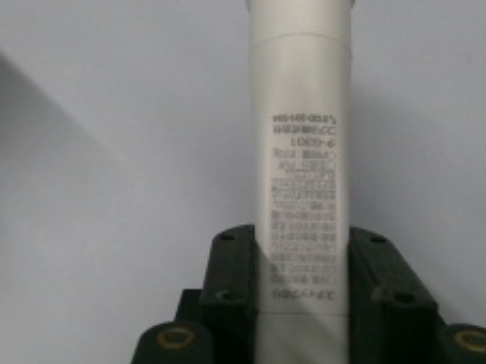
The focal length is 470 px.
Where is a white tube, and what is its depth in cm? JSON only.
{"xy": [298, 1], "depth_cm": 8.8}
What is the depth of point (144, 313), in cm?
13.6
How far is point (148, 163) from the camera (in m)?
0.149
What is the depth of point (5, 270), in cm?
14.1
